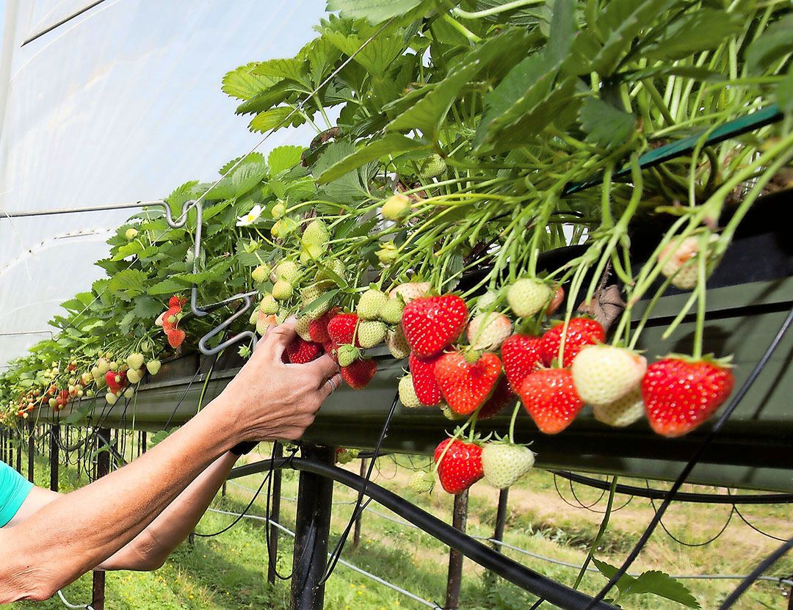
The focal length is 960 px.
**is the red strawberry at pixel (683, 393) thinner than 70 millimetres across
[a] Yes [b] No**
a

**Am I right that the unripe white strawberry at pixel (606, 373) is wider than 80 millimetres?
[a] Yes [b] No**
b

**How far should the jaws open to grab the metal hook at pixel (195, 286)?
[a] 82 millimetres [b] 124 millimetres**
a

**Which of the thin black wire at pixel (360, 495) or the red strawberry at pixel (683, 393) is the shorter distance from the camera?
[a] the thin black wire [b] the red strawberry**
b

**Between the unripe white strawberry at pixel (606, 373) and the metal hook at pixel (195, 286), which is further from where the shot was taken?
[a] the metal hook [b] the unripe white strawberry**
a

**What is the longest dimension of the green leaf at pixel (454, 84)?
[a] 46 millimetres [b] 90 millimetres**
b

